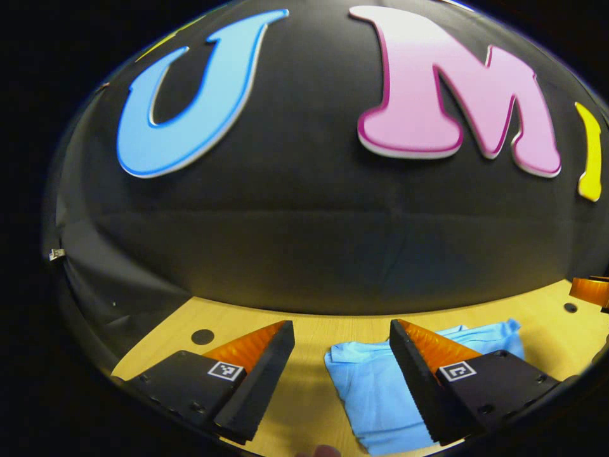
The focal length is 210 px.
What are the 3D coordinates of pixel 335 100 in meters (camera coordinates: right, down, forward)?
(0.023, -0.141, 0.159)

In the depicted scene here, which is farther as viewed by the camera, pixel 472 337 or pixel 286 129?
pixel 472 337

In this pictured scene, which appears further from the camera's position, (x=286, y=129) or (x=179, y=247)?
(x=179, y=247)

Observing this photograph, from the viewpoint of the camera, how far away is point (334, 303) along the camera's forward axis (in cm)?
32.7

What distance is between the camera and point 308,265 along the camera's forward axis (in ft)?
0.918

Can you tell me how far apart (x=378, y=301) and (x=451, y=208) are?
0.212m

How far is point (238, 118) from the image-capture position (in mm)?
182

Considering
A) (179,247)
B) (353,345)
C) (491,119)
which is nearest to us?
(491,119)

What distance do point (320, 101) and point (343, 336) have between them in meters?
0.388

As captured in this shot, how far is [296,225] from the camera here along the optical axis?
0.791ft

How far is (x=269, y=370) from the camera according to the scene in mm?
80

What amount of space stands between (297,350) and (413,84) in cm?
44.2

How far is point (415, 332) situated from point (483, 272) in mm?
254

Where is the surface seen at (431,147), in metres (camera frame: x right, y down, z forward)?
(0.122, -0.094, 0.158)

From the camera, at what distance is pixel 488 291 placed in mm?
250

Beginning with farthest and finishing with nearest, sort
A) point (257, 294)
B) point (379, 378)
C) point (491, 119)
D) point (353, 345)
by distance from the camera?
point (257, 294) > point (353, 345) > point (379, 378) > point (491, 119)

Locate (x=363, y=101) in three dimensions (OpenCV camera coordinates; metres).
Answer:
(0.049, -0.140, 0.153)

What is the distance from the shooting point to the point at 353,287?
0.966 ft

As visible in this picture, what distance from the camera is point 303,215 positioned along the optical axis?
232 millimetres

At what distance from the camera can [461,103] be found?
0.406 feet

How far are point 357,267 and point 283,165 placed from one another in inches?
6.93

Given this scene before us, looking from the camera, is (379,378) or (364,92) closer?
(364,92)

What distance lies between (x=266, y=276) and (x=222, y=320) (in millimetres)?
191
